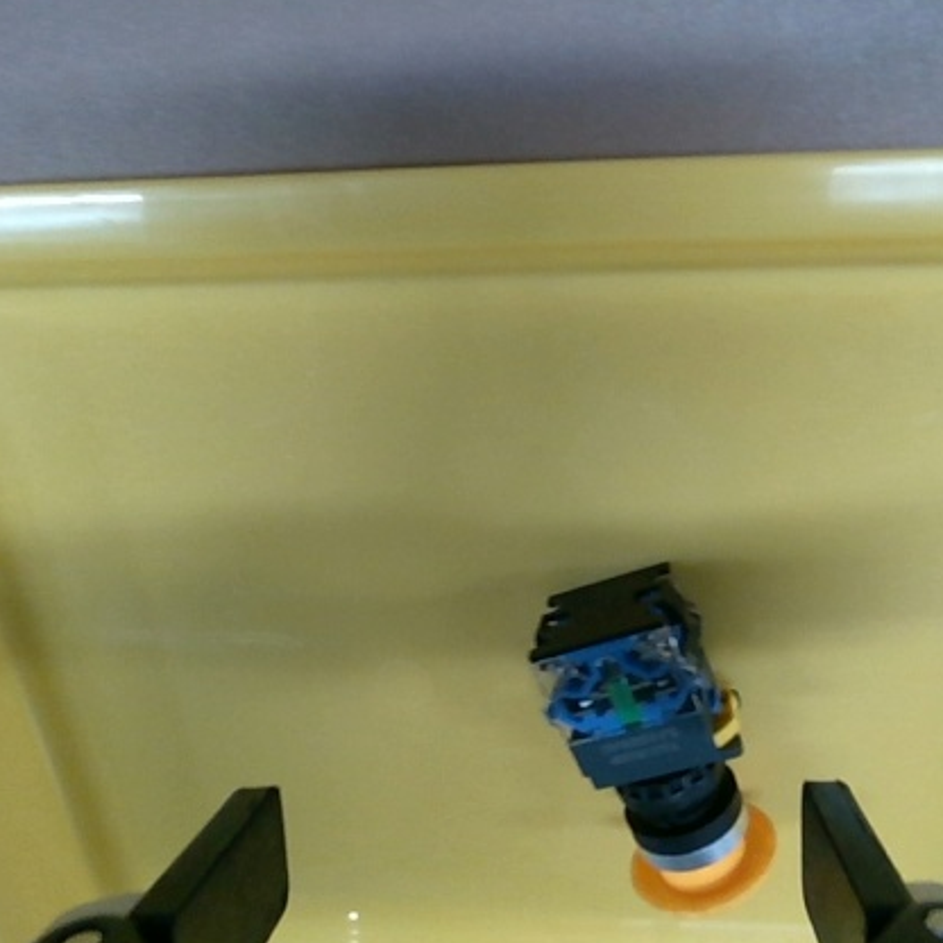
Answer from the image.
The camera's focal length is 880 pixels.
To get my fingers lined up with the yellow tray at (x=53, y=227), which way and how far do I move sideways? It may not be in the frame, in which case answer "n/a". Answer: Approximately 9.4cm to the left.
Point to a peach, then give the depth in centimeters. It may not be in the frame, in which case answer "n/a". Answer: n/a
